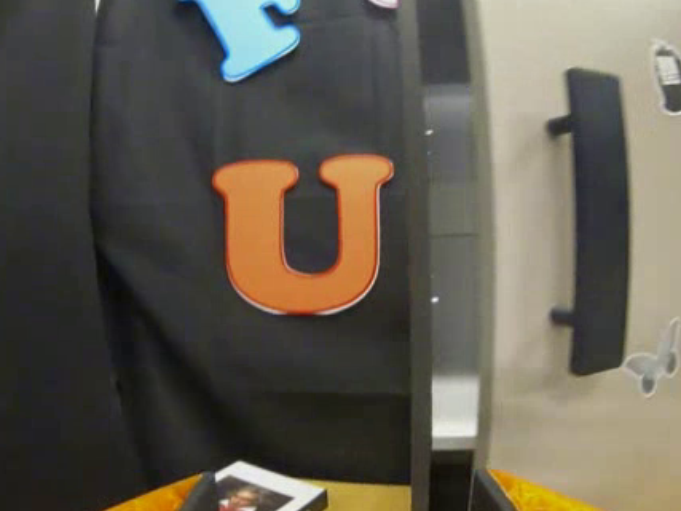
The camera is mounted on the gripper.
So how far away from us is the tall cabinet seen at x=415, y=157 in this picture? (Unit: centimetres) About 34.6 centimetres
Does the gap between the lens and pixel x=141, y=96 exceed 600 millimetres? Yes
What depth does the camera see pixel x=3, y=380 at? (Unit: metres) About 0.676 metres
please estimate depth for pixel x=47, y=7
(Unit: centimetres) About 71.1 centimetres
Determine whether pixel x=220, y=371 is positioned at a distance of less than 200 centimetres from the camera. Yes
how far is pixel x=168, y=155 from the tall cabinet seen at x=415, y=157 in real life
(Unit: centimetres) About 65.1 centimetres
